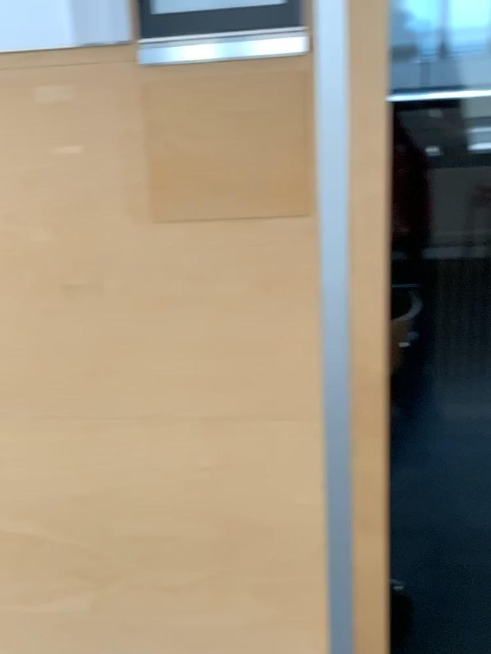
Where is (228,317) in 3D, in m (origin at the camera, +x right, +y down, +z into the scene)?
(-0.02, -0.01, 1.47)

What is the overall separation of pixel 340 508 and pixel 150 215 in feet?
1.68

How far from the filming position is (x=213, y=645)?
5.27 ft

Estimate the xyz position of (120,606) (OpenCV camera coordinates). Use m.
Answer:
(-0.19, 0.44, 1.60)

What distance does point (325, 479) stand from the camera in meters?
1.50

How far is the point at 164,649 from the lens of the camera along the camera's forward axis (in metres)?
1.62

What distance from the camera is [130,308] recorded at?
148 cm

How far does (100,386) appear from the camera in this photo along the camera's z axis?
151cm

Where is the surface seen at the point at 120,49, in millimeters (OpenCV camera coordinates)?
(-162, -356, 1386)

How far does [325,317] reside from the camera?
4.76 feet

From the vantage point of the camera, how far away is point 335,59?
1370mm

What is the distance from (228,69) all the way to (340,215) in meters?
0.24

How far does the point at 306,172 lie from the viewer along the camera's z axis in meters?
1.40

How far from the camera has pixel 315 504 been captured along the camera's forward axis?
4.97 ft
